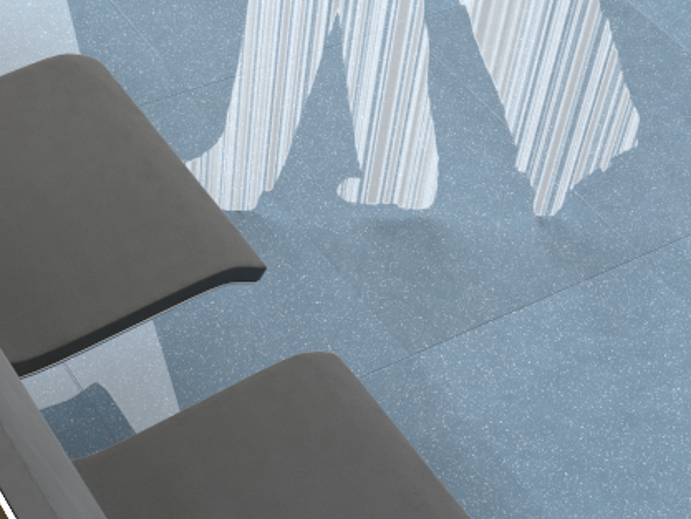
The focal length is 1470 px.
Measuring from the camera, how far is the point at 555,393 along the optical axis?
7.63ft

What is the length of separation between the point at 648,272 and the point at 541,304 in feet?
0.72

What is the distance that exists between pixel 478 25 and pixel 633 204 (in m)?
0.55

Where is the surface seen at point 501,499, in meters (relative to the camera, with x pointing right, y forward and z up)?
(0.23, 2.17, -0.35)

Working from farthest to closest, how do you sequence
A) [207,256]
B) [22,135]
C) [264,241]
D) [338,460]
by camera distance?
[264,241], [22,135], [207,256], [338,460]

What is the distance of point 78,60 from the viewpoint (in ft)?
7.02

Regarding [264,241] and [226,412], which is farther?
[264,241]

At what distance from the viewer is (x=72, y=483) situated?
123cm

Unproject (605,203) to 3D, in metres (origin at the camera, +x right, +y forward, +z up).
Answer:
(0.47, 2.66, 0.10)

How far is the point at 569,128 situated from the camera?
2.48 m

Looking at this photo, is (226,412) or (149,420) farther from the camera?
(149,420)

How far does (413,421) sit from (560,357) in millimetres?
291

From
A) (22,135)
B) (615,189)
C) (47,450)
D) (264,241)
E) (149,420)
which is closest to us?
(47,450)

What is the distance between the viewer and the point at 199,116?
2708 millimetres

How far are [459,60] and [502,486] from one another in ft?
3.39

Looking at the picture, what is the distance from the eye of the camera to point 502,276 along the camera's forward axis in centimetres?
250

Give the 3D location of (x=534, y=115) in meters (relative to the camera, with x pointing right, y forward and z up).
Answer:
(0.31, 2.45, 0.24)

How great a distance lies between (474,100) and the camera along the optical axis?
283 cm

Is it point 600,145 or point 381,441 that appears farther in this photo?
point 600,145

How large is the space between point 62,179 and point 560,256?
959mm

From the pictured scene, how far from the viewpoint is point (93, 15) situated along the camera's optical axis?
9.48 feet

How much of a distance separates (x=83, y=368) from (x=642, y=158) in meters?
1.14

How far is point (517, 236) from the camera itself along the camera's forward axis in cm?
258
